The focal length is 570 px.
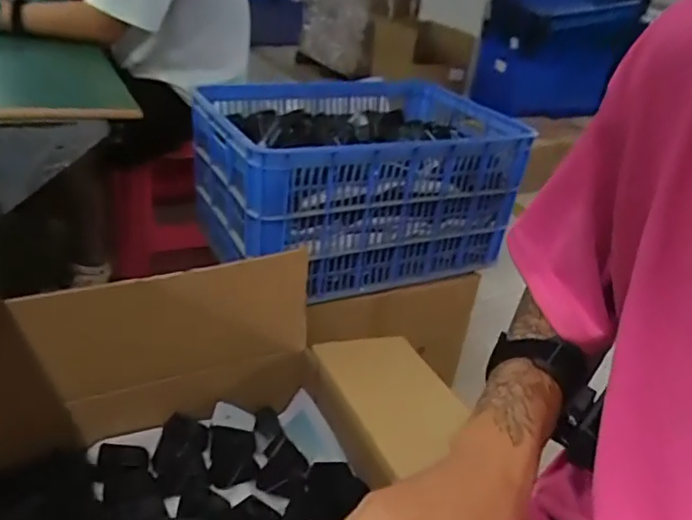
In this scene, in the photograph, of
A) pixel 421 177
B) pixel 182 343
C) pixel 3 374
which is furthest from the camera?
pixel 421 177

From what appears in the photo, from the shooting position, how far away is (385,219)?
101.9 cm

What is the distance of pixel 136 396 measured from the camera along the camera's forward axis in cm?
83.0

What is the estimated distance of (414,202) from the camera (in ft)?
3.370

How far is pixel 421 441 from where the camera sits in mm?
1091

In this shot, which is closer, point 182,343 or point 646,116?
point 646,116

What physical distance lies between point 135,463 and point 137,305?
22.7cm

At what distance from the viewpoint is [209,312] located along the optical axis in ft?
2.669

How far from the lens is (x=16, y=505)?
2.328ft

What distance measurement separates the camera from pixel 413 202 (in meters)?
1.026

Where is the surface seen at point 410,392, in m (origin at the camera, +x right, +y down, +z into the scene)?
(0.120, 0.245, 1.052)

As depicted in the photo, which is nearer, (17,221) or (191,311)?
(191,311)

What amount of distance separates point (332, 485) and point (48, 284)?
117.0 cm

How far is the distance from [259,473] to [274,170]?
443 millimetres

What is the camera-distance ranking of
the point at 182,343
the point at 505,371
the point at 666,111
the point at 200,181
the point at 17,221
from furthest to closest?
1. the point at 17,221
2. the point at 200,181
3. the point at 182,343
4. the point at 505,371
5. the point at 666,111

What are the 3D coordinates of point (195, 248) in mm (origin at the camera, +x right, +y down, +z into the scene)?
(-451, -34, 1697)

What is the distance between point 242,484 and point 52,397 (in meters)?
0.284

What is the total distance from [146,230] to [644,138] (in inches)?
58.09

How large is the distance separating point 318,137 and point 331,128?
0.164 feet

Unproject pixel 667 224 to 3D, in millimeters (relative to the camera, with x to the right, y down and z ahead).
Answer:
(155, -17, 273)

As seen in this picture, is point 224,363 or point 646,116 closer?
point 646,116

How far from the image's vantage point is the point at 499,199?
3.671 ft

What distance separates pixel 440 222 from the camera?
3.553 feet
